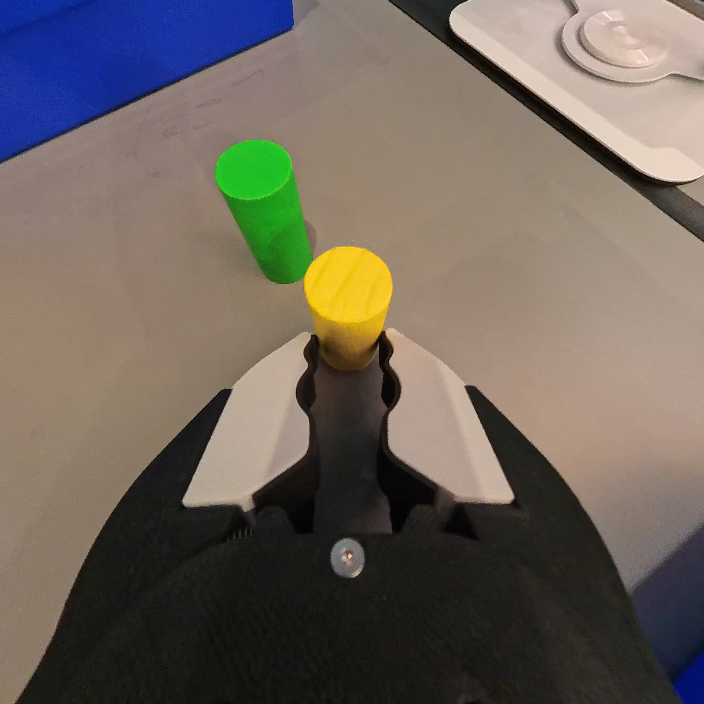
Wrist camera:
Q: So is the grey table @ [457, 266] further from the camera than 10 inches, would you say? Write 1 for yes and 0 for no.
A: 0
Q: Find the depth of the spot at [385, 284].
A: 3.9 inches
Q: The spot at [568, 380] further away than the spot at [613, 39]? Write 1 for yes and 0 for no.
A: 0
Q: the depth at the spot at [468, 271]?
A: 6.7 inches
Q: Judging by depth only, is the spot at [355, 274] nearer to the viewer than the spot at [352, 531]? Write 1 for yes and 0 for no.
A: 1
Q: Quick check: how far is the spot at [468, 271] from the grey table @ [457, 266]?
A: 0.3 inches
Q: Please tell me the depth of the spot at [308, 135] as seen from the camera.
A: 8.1 inches
